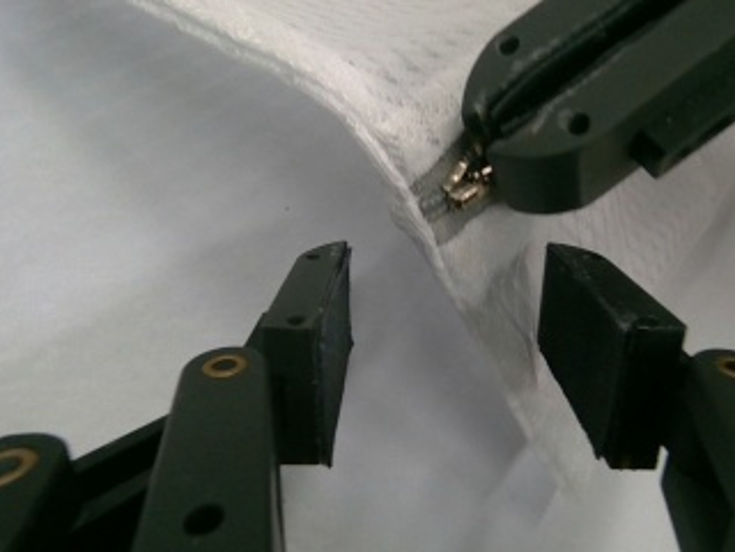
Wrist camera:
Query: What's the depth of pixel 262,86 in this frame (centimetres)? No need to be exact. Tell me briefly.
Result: The camera is 14 centimetres from pixel 262,86.
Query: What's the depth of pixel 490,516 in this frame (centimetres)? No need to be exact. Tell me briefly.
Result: The camera is 12 centimetres from pixel 490,516.
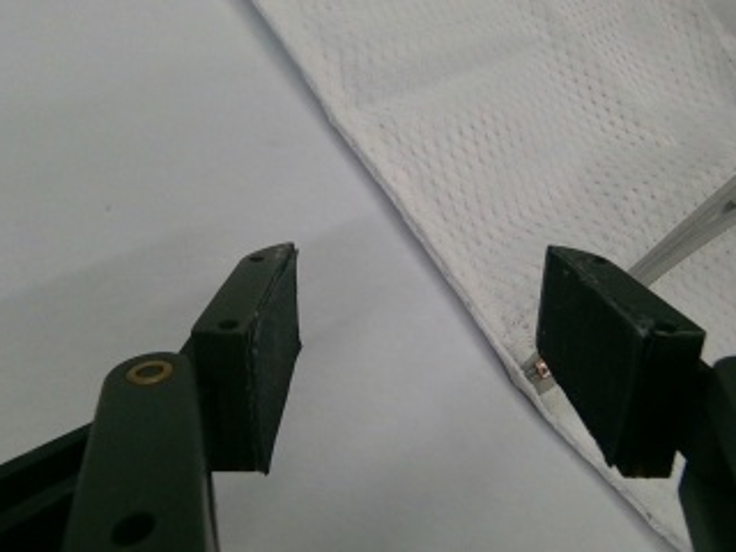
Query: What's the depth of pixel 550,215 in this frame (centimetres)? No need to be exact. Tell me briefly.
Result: The camera is 20 centimetres from pixel 550,215.
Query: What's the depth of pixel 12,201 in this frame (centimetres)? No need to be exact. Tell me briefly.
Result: The camera is 14 centimetres from pixel 12,201.
